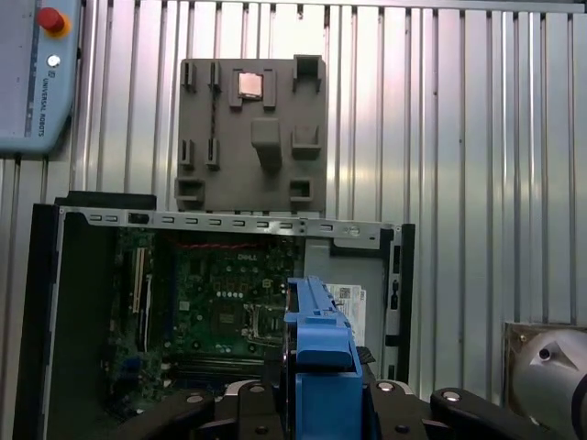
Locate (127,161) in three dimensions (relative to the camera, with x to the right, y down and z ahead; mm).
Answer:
(-234, -89, 519)

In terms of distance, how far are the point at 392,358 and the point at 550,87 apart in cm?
47.6

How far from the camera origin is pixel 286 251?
493 millimetres

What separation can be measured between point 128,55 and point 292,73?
9.49 inches

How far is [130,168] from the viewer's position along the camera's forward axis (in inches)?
20.41

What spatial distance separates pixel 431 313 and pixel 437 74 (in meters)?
0.347

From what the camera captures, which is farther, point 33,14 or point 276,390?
point 33,14

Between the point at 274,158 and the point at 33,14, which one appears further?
the point at 33,14

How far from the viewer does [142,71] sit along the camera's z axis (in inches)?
20.71

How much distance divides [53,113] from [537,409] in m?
0.747

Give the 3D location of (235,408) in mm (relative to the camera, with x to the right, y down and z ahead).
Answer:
(-17, 56, 111)

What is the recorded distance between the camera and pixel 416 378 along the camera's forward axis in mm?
506

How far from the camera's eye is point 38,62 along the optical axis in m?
0.490

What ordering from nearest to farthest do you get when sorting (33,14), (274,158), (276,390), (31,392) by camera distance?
(276,390) < (31,392) < (274,158) < (33,14)

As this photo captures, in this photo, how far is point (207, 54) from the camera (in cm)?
52.9

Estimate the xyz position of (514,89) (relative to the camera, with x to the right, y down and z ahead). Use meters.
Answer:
(0.327, -0.198, 0.529)

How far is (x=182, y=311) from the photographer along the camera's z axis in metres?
0.487

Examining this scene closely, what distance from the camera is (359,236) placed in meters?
0.340

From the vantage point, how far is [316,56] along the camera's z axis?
1.560 ft

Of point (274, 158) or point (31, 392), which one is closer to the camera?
point (31, 392)

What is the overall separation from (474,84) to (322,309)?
50.9 cm

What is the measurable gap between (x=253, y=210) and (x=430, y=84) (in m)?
0.317

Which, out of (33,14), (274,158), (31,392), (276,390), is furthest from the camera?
(33,14)
